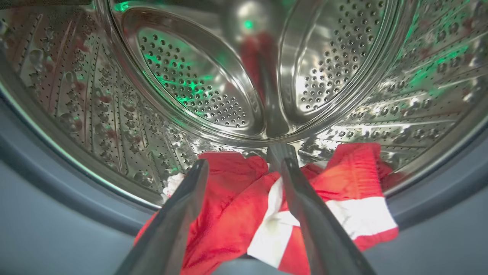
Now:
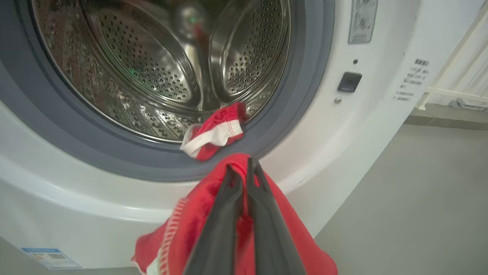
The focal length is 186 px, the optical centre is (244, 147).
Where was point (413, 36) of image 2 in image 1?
out of view
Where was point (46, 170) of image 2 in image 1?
out of view
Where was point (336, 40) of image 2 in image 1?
out of view
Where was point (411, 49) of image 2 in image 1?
out of view
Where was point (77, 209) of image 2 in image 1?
out of view
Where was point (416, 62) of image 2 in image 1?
out of view
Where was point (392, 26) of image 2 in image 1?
out of view
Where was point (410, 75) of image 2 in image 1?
out of view
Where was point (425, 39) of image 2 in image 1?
out of view
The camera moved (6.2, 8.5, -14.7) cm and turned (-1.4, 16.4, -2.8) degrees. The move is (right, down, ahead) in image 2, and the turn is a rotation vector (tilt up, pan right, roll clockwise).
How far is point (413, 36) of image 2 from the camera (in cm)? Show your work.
Same point in image 1: out of view, so can't triangulate
Depth ≈ 17.2 cm
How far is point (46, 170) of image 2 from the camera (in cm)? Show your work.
Same point in image 1: out of view, so can't triangulate
Depth ≈ 22.9 cm
